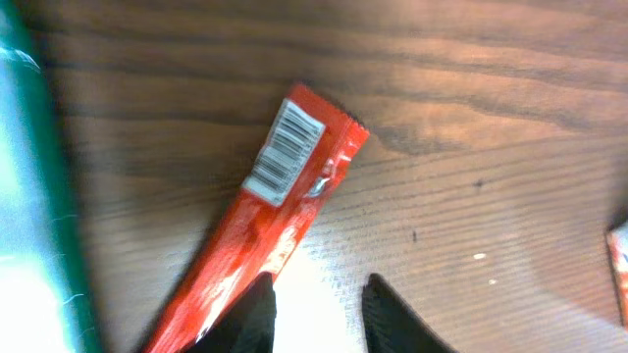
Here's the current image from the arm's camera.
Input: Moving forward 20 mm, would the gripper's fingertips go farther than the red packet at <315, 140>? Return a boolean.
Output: false
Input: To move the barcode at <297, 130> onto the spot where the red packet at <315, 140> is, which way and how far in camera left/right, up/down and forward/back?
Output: 6 mm right, 3 mm down, 1 mm forward
